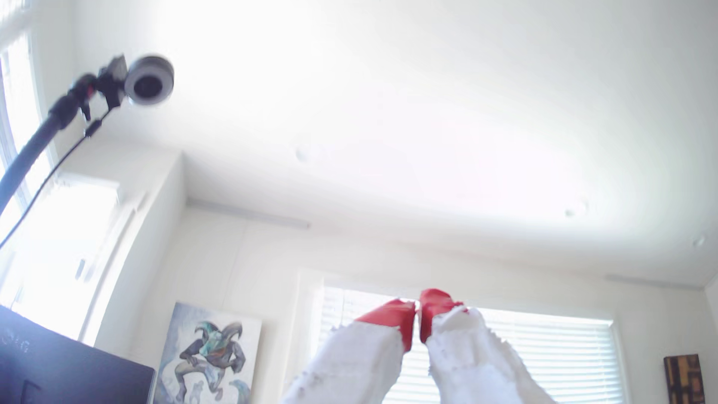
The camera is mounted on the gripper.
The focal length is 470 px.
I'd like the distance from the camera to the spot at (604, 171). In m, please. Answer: Its depth is about 0.945 m.
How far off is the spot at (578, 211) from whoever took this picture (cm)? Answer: 103.4 cm, roughly.
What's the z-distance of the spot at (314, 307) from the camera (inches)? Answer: 40.8 in.
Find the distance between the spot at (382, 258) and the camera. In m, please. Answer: It's roughly 1.167 m from the lens.
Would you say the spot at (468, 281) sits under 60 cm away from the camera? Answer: No
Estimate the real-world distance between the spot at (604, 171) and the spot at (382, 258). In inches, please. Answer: They're about 23.5 in apart.
